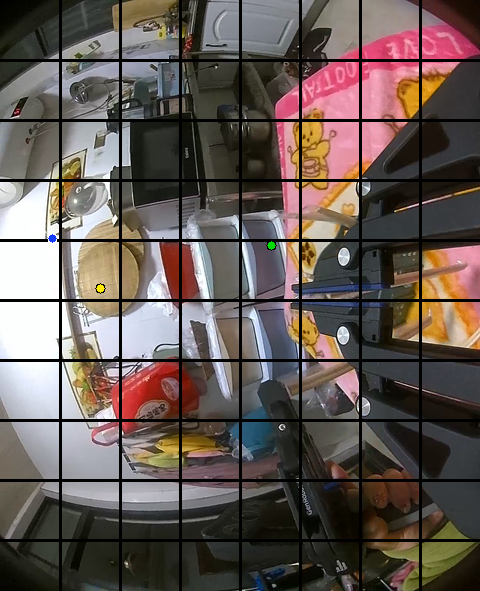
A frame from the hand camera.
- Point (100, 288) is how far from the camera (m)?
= 1.008
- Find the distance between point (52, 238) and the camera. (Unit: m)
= 0.963
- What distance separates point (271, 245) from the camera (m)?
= 0.881
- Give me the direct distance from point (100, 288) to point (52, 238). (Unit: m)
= 0.507
